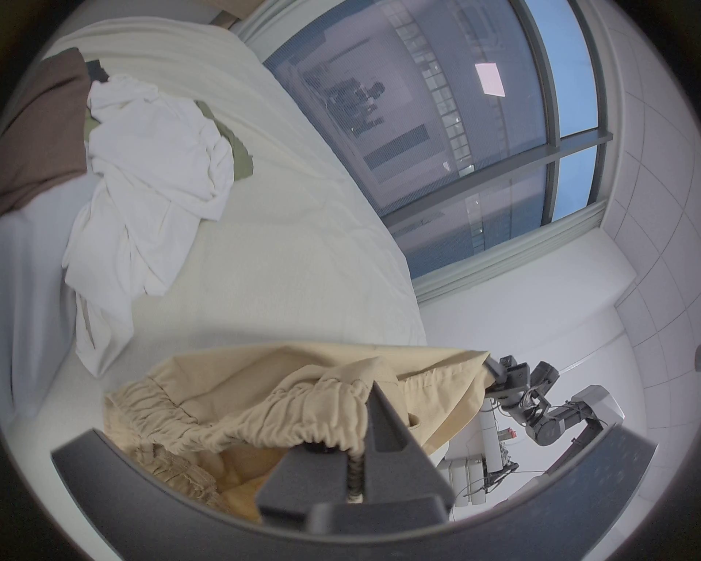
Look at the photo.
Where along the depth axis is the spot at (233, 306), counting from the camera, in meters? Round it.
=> 0.19 meters
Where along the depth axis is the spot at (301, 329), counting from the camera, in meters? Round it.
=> 0.28 meters
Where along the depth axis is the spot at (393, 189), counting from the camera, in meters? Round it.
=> 1.30 meters
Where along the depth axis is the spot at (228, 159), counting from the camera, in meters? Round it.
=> 0.20 meters
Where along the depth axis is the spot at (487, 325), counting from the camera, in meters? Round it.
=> 1.67 meters
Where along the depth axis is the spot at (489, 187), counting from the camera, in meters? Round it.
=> 1.15 meters
